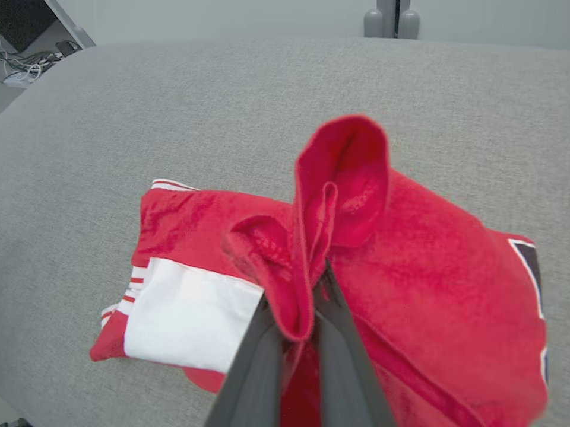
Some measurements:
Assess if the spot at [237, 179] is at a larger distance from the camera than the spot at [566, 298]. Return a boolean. true
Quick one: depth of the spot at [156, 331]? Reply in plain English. Around 17.7 cm.
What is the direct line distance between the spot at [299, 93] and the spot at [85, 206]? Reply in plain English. I'd say 24.7 cm.
